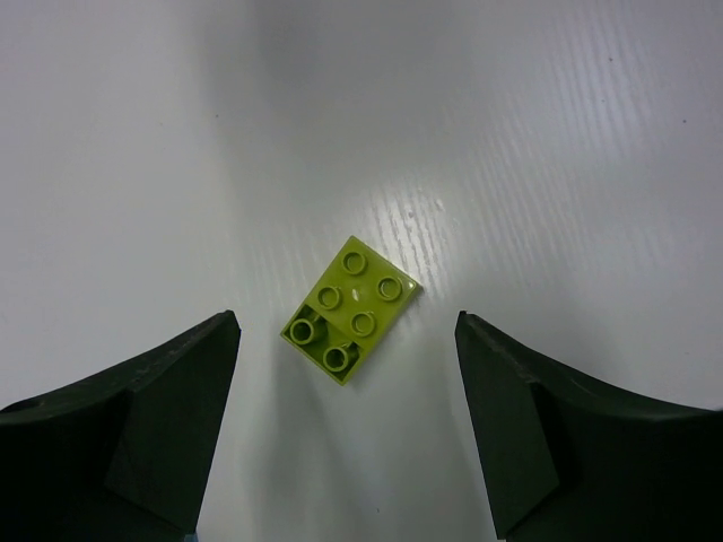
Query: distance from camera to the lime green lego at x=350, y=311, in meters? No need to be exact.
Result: 0.17 meters
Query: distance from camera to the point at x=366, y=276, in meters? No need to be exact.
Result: 0.17 meters
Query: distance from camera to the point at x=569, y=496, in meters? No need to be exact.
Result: 0.07 meters
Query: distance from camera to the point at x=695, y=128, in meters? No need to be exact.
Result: 0.16 meters
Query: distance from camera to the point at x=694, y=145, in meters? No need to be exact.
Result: 0.16 meters
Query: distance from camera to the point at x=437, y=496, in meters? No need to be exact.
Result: 0.17 meters
